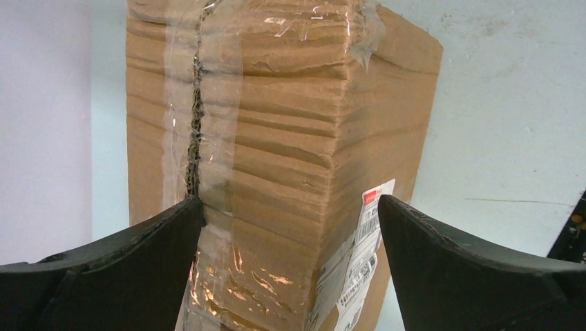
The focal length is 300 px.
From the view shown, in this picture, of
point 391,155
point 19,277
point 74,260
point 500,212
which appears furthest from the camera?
point 500,212

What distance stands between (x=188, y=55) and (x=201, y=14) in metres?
0.017

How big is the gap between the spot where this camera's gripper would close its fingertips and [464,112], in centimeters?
20.2

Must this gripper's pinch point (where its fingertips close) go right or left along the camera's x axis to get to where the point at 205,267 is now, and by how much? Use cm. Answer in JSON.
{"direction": "left", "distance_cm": 3.9}

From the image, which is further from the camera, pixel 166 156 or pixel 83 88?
pixel 83 88

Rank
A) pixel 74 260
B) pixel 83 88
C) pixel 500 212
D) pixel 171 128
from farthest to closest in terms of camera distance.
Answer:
pixel 83 88 > pixel 500 212 > pixel 171 128 > pixel 74 260

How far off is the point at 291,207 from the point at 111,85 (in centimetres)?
54.9

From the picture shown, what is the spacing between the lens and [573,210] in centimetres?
23.9

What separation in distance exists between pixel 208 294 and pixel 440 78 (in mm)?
257

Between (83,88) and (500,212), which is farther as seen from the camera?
(83,88)

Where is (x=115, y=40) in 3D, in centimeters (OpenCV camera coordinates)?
(-30.1, -21.2, 49.3)

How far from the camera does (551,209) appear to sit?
245mm

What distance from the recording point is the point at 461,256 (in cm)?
7.5

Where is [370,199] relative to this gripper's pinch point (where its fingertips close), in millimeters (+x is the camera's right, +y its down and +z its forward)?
(41, -1, 1)

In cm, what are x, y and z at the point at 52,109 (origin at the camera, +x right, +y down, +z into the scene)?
(-43.0, -10.0, 52.2)

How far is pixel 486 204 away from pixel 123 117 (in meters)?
0.556

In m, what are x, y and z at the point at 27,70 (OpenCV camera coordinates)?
(-0.432, -0.155, 0.475)

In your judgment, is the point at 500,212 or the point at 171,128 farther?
the point at 500,212

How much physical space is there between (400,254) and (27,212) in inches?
27.06

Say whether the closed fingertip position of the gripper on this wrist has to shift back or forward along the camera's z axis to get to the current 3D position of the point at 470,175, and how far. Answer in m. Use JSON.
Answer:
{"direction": "forward", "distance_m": 0.121}

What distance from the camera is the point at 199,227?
0.456 ft

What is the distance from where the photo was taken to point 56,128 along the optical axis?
53.6cm

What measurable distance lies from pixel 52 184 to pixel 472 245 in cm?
70.3

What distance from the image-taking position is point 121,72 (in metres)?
0.503

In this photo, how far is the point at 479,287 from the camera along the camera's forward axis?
68 millimetres

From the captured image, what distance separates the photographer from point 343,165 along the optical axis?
11.0 centimetres

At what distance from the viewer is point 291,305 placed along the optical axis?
118 mm
